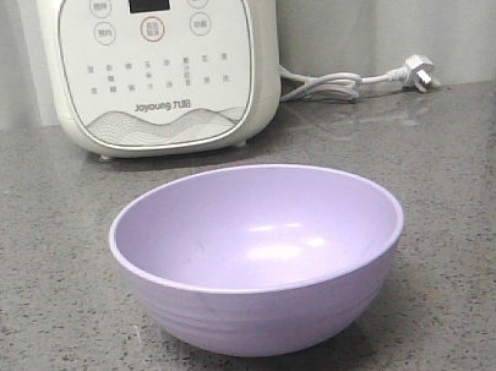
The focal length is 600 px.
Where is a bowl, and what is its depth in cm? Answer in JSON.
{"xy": [259, 258], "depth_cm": 33.2}
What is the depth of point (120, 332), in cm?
30.9
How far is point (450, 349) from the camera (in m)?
0.273
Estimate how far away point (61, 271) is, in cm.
37.4
